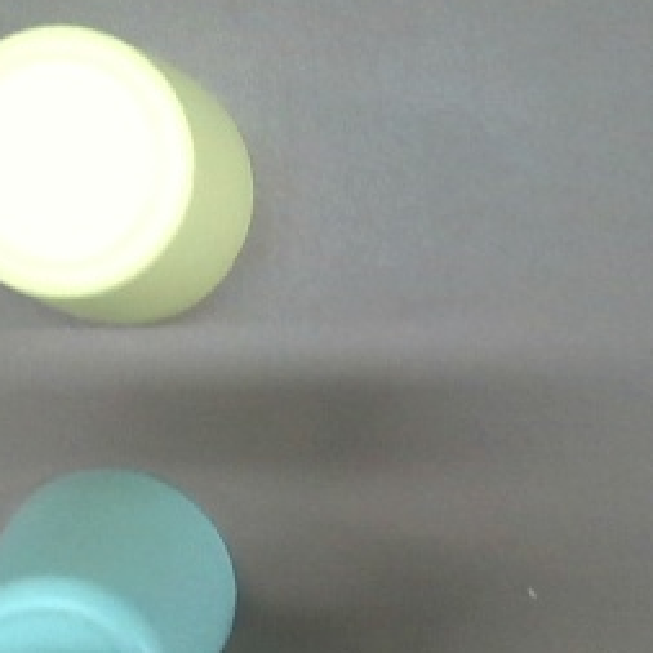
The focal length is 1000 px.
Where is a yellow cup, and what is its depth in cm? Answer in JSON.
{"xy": [91, 169], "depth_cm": 20.7}
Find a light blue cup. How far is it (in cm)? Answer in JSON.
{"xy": [91, 628], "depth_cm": 22.0}
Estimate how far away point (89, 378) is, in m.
0.298
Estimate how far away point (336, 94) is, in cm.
28.3
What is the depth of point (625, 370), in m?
0.292
